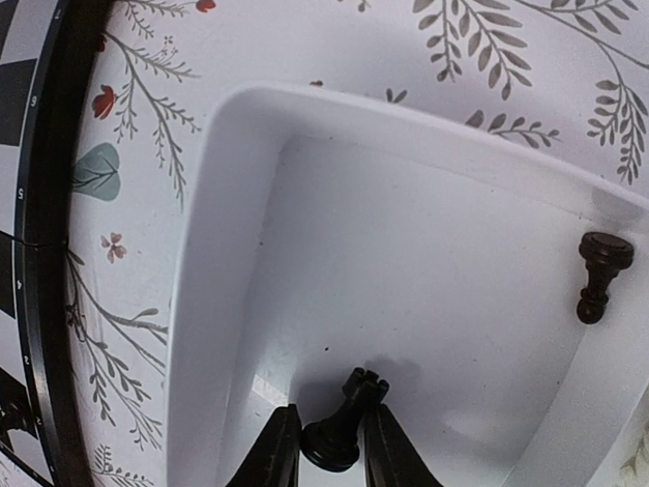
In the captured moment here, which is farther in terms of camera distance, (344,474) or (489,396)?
(489,396)

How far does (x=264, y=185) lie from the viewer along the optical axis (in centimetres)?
8.6

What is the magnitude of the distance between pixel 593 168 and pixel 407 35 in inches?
2.50

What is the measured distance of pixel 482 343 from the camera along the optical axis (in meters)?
0.087

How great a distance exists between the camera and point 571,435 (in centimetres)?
7.1

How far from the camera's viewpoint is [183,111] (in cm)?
9.3

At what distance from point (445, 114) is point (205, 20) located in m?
0.076

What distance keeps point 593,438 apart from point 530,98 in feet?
0.297

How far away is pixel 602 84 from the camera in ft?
0.240

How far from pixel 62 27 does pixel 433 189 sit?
0.128m

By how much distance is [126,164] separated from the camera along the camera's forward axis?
98 mm

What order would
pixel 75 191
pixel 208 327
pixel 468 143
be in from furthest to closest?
pixel 75 191
pixel 208 327
pixel 468 143

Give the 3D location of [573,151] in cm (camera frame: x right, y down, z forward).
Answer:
(6.8, -2.5, 7.8)

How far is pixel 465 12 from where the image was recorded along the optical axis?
3.04 inches

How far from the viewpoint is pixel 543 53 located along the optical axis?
75 mm

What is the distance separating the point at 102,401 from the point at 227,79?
5.07 inches

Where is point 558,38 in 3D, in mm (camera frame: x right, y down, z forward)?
(67, -58, 74)

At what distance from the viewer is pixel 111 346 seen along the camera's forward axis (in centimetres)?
10.8

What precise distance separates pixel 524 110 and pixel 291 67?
6.4 cm

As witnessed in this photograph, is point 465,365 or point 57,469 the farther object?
point 57,469

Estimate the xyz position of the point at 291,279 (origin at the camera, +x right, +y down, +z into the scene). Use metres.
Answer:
(-0.009, 0.009, 0.093)

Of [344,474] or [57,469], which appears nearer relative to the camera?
[344,474]

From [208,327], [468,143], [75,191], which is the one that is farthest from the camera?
[75,191]
